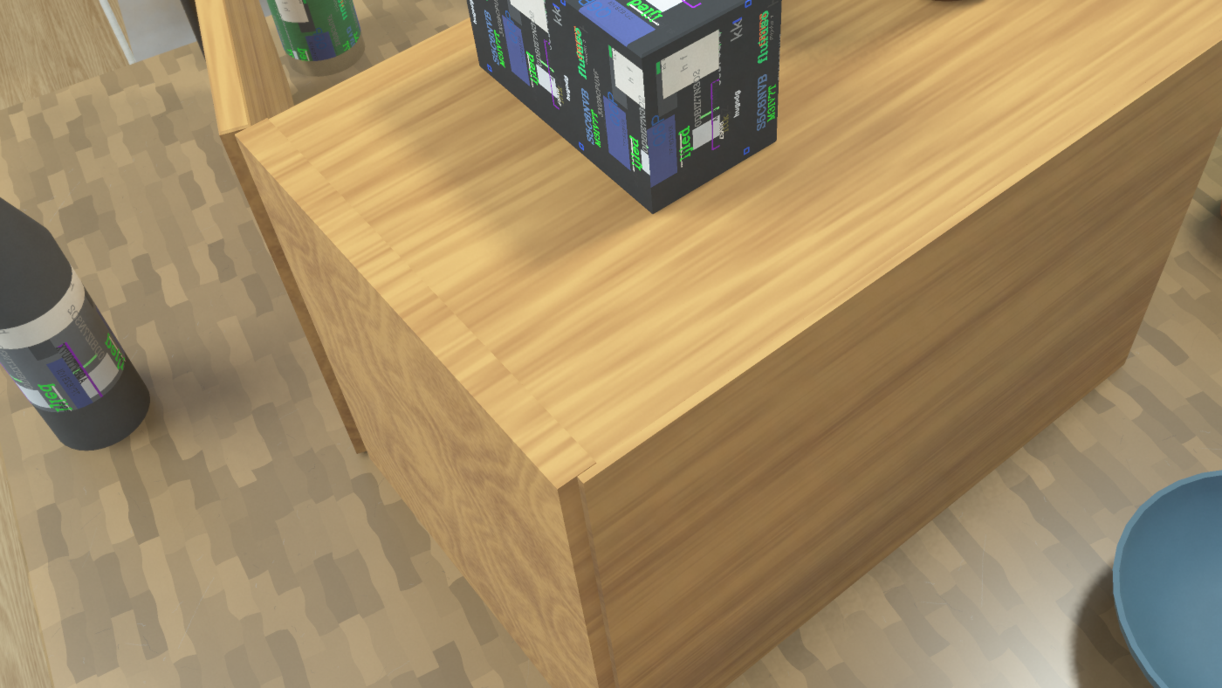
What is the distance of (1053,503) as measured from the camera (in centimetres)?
65.0

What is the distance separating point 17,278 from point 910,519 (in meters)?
0.485

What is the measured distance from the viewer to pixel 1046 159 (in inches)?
18.28

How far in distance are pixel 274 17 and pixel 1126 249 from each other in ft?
2.118

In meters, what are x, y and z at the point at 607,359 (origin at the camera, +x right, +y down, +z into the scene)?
(-0.001, 0.005, 0.418)

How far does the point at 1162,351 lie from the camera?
0.709m

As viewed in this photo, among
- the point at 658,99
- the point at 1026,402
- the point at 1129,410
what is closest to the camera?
the point at 658,99

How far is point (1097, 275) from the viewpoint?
0.581 meters

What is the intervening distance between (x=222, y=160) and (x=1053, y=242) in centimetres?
61.8

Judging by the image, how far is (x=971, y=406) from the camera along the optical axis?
1.898ft

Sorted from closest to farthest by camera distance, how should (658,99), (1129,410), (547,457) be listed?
(547,457), (658,99), (1129,410)

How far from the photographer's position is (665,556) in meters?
0.459

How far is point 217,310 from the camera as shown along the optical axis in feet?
2.598

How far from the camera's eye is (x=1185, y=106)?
52.1 cm

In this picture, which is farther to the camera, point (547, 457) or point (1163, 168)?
point (1163, 168)

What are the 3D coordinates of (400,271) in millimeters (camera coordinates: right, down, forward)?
(-80, -27, 452)

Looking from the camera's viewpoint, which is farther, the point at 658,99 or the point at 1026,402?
the point at 1026,402

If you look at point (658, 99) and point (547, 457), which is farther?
point (658, 99)

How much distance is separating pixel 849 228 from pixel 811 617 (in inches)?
9.91

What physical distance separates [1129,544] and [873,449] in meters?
0.162

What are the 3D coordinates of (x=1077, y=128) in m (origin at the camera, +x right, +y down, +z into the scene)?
(0.186, -0.086, 0.474)

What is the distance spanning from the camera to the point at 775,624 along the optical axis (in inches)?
23.19

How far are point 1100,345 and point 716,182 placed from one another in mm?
298
